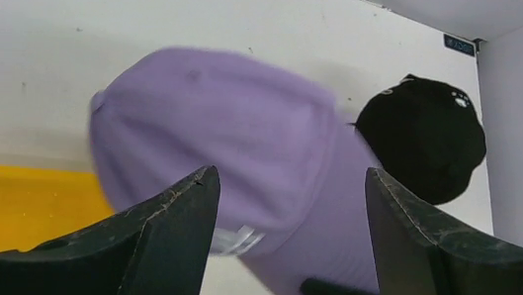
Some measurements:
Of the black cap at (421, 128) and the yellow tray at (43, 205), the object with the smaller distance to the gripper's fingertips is the black cap.
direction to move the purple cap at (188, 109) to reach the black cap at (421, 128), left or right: right
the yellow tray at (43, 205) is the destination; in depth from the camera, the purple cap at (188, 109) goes farther
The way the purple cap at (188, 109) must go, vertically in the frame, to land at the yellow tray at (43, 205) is down.
